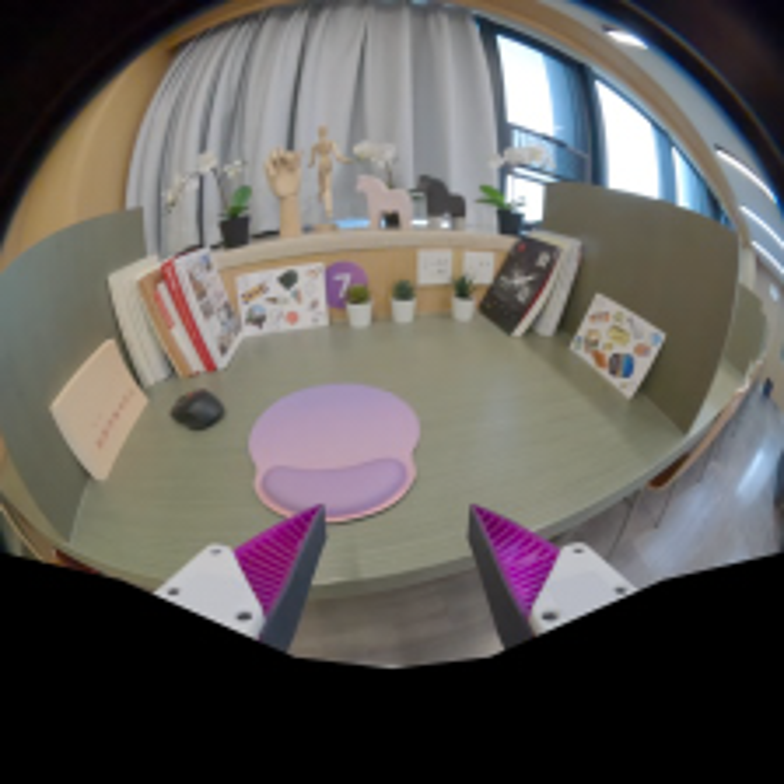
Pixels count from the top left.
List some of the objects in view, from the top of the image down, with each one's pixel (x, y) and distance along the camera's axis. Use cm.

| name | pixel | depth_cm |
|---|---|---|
| wooden mannequin figure | [323, 148] | 61.2 |
| white orchid plant | [383, 155] | 64.7 |
| white orchid plant | [533, 155] | 52.9 |
| wooden mannequin figure | [281, 166] | 54.4 |
| white orchid plant | [239, 197] | 58.8 |
| pink horse figurine | [383, 201] | 66.7 |
| black horse figurine | [439, 201] | 68.0 |
| small potted plant | [509, 211] | 67.9 |
| small potted plant | [236, 211] | 57.9 |
| red book | [169, 267] | 41.2 |
| black book | [526, 278] | 63.9 |
| small potted plant | [404, 295] | 69.5 |
| small potted plant | [358, 299] | 67.7 |
| white sticker-covered card | [281, 299] | 66.3 |
| small potted plant | [463, 306] | 70.8 |
| white sticker-covered card | [610, 337] | 51.2 |
| black computer mouse | [197, 411] | 39.9 |
| purple mouse pad | [344, 449] | 37.5 |

